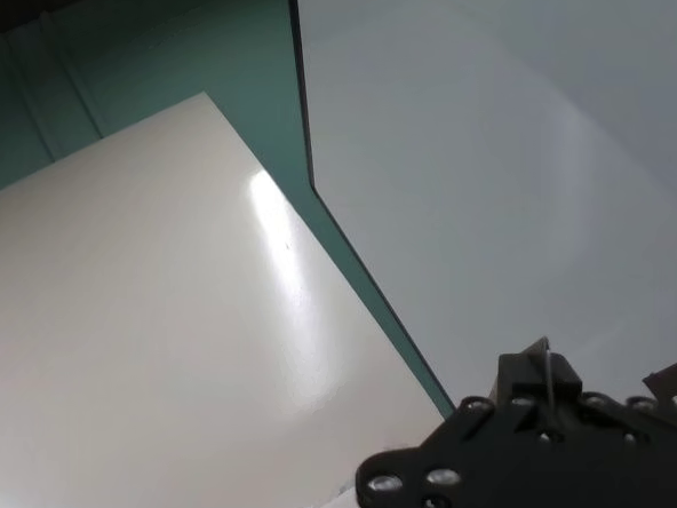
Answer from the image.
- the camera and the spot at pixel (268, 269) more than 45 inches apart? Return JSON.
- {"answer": true}
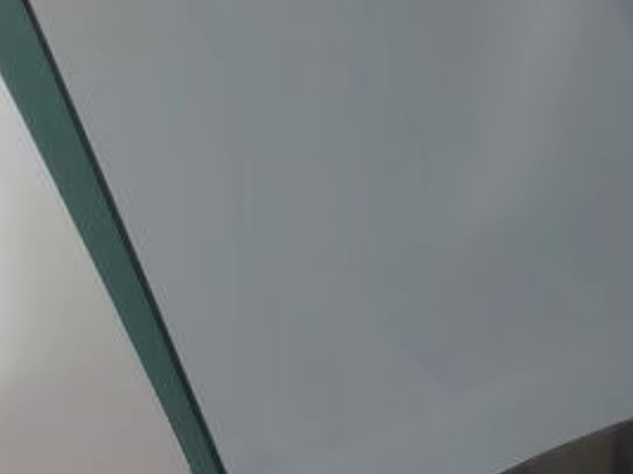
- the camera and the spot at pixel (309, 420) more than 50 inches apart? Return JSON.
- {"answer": false}
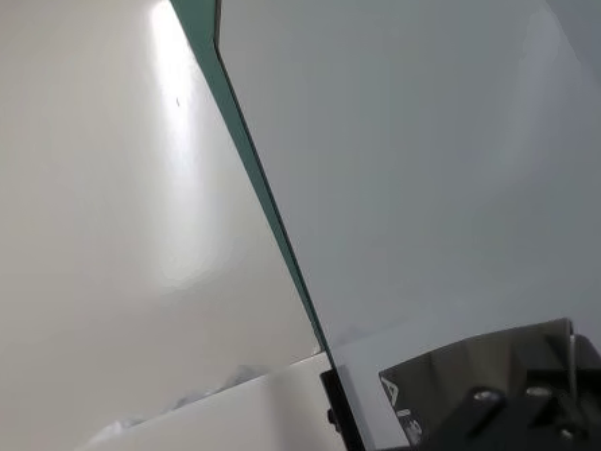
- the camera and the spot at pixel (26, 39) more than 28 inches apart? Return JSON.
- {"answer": true}
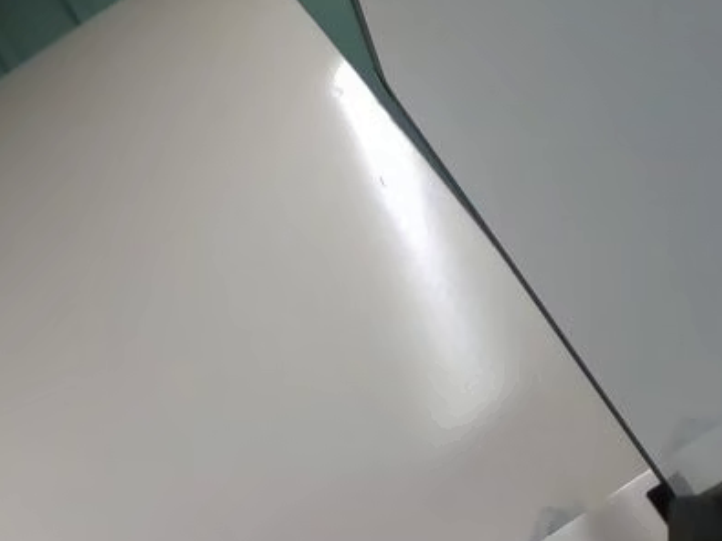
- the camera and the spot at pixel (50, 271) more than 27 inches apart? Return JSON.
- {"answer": true}
